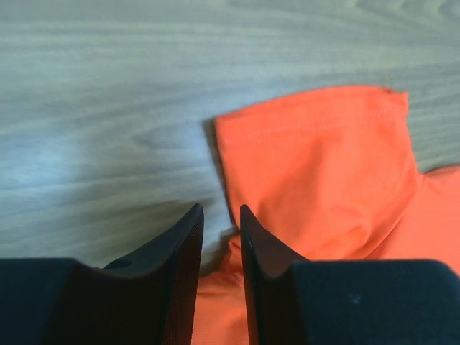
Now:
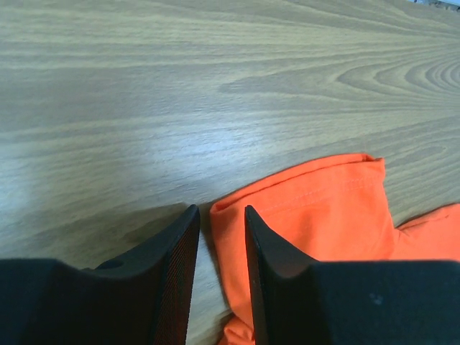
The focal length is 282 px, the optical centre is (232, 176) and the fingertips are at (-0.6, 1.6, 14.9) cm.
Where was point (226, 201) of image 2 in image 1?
[232, 116]
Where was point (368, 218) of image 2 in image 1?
[387, 154]
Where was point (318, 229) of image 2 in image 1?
[330, 156]
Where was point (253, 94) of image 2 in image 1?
[263, 13]
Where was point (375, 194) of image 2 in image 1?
[396, 129]
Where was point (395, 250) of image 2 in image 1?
[418, 194]
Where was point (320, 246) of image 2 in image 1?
[332, 174]
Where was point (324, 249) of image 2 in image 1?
[336, 179]
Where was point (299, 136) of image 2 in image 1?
[313, 62]
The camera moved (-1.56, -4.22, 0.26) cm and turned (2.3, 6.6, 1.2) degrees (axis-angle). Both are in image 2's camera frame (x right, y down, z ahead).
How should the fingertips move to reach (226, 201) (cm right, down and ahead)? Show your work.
Same point in image 1: (232, 116)
Lens distortion: small
Corrected for the turn = (232, 116) rotated by (-2.3, -6.6, -1.2) degrees = (198, 128)
Disparity in y = 128 - 201 = -73 px
Pixels from centre = 128 - 176 = -48 px
Depth = (focal length × move down - pixels from centre × move ahead) / disparity = (282 × (-4.22) - (-48) × 0.26) / (-73) = (-1190.04 - (-12.48)) / (-73) = -1177.56 / (-73) = 16.1 cm
Right of the camera = (x - centre x) × depth / focal length = (226 - 232) × 16.1 / 282 = -0.3 cm
Down from the camera = (y - centre y) × depth / focal length = (201 - 176) × 16.1 / 282 = 1.4 cm
From the fingertips = (right, down, depth) - fingertips = (-0.3, 1.4, 16.1) - (-0.6, 1.6, 14.9) = (0.3, -0.2, 1.2) cm
Would the fingertips close on that exact spot? maybe
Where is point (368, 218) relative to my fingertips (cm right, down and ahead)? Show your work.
Same point in image 1: (387, 154)
Lens distortion: small
Corrected for the turn = (387, 154) rotated by (-2.3, -6.6, -1.2) degrees = (346, 164)
Disparity in y = 164 - 218 = -54 px
Pixels from centre = 164 - 176 = -12 px
Depth = (focal length × move down - pixels from centre × move ahead) / disparity = (282 × (-4.22) - (-12) × 0.26) / (-54) = (-1190.04 - (-3.12)) / (-54) = -1186.92 / (-54) = 22.0 cm
Right of the camera = (x - centre x) × depth / focal length = (368 - 232) × 22.0 / 282 = 10.6 cm
Down from the camera = (y - centre y) × depth / focal length = (218 - 176) × 22.0 / 282 = 3.3 cm
From the fingertips = (right, down, depth) - fingertips = (10.6, 3.3, 22.0) - (-0.6, 1.6, 14.9) = (11.2, 1.7, 7.1) cm
Would the fingertips close on that exact spot? no
